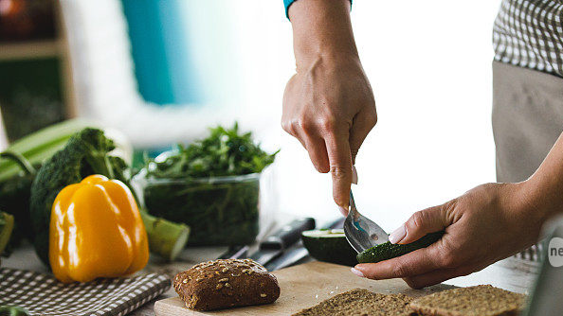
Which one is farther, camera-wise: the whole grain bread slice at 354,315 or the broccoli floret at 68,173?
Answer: the broccoli floret
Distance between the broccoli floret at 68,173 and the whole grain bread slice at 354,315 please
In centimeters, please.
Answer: 41.4 centimeters
